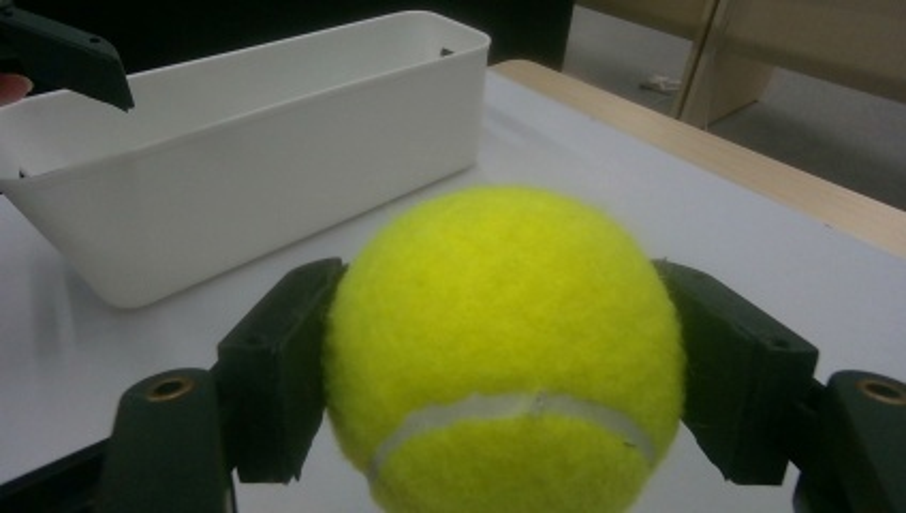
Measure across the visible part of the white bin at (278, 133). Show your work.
Physical span ≈ 13.1 cm
Opposite edges: (230, 54), (275, 248)
Span in the image = sqrt((275 - 230)^2 + (248 - 54)^2) = 199 px
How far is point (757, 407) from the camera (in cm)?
6.8
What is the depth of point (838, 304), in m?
0.26
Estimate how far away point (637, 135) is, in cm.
44.5
